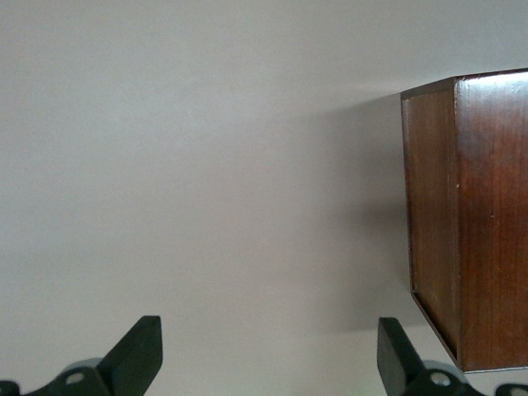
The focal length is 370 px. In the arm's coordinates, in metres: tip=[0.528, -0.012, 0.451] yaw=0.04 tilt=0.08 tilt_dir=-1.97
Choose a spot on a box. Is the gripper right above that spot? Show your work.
Box: at (518, 213)
Where the gripper would land: (296, 190)
Gap right in the picture ≈ 0.249 m
Gap up in the picture ≈ 0.003 m
Picture right, in the arm's axes = (cos(yaw), sin(yaw)) = (cos(0.04), sin(0.04)) = (0.999, 0.040)
Picture up, in the arm's axes = (-sin(yaw), cos(yaw)) = (-0.040, 0.999)
Move = gap right · picture right + gap up · picture up = 0.249 · (0.999, 0.040) + 0.003 · (-0.040, 0.999) = (0.249, 0.013) m
Goal = tip + move = (0.528, -0.012) + (0.249, 0.013) = (0.777, 0.001) m
Length of the move = √(0.249² + 0.013²) = 0.249 m
Lined up (within 0.02 m)? 0.249 ≥ 0.02, so no
